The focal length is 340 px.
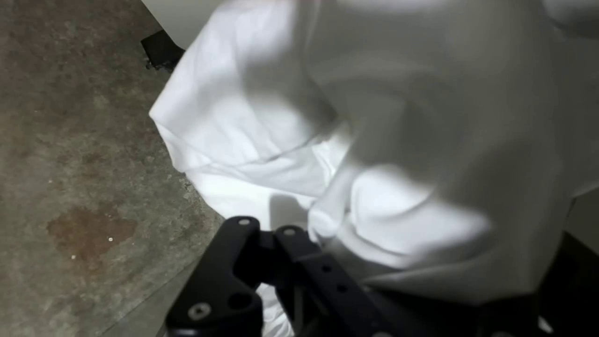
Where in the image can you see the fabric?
[421, 117]

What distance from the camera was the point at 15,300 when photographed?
1.014 meters

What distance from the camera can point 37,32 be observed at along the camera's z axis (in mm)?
960

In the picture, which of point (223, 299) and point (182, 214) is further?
point (182, 214)

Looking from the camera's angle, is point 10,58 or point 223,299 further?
point 10,58

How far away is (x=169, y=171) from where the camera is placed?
1.017m

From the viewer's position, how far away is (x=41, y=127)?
98.1 centimetres

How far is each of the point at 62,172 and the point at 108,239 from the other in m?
0.234

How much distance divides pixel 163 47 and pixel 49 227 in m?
0.621

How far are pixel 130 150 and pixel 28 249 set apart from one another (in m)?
0.415

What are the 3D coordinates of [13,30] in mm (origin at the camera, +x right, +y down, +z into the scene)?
(-799, -390, 953)

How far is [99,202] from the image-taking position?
1010 millimetres

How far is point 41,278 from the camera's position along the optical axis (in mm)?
1015

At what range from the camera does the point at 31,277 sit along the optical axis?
3.321ft

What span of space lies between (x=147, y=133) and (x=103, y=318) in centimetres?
57.8

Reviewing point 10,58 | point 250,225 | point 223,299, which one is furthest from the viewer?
point 10,58

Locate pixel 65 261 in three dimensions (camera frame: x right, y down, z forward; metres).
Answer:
(-0.699, 0.268, 1.016)

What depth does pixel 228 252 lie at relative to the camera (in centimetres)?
10.7
